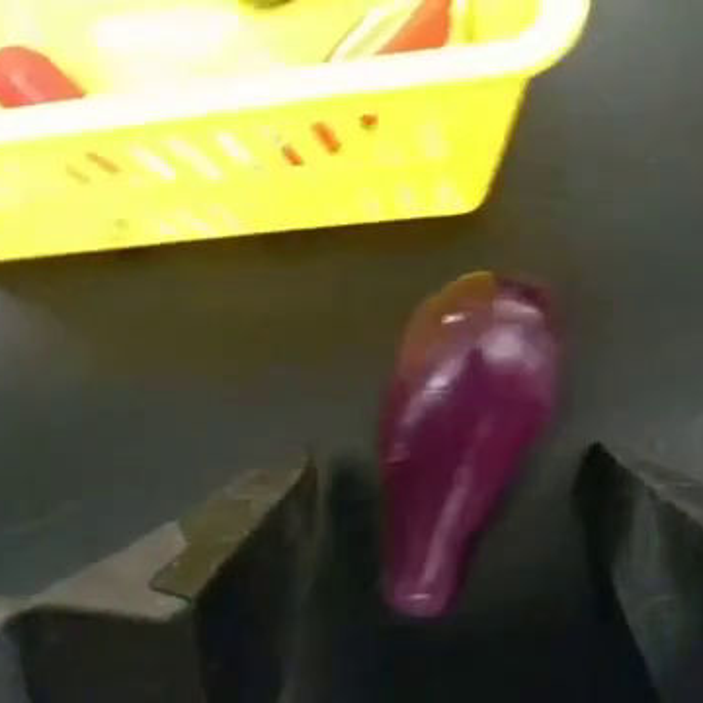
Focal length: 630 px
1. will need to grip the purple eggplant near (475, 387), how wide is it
2.4cm, roughly.
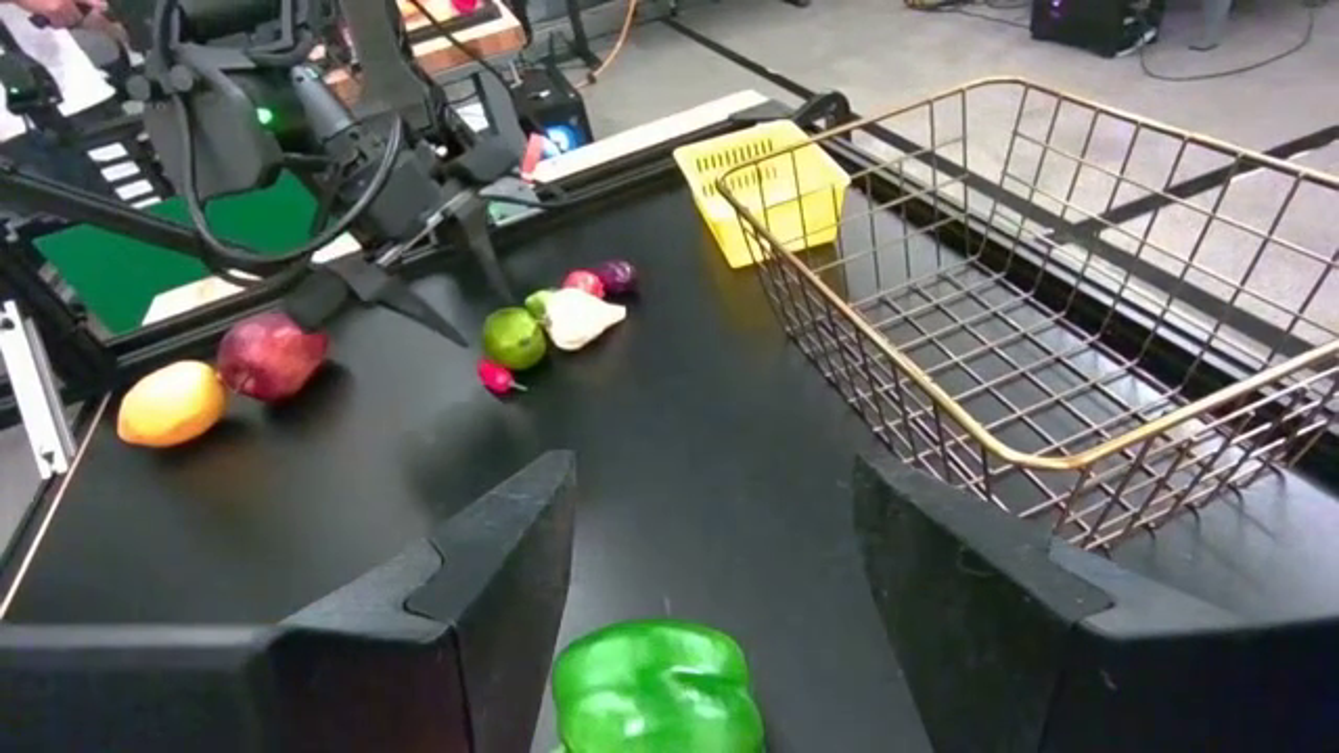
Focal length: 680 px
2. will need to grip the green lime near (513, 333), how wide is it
4.4cm, roughly.
